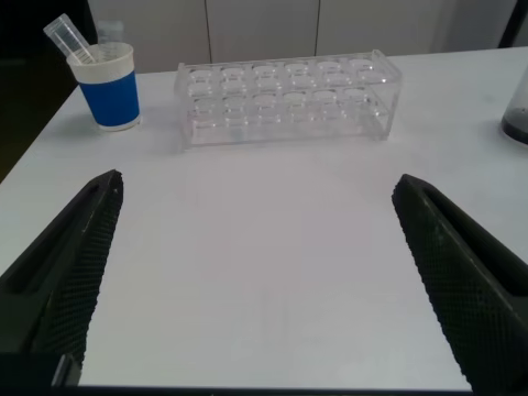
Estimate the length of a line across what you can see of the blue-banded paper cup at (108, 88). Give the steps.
Actual size ≈ 8.8 cm
Edges: (101, 62), (120, 130)
Size in the image = √((120 − 101)² + (130 − 62)²) = 71 px
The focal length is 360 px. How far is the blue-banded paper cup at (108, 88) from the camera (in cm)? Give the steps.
Depth = focal length × actual size / size in the image = 360 × 8.8 / 71 = 44.6 cm
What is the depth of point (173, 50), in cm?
127.5
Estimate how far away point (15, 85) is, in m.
2.607
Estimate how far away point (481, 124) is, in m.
0.414
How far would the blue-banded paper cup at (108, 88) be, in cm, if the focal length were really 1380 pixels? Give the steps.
Depth = focal length × actual size / size in the image = 1380 × 8.8 / 71 = 171.0 cm
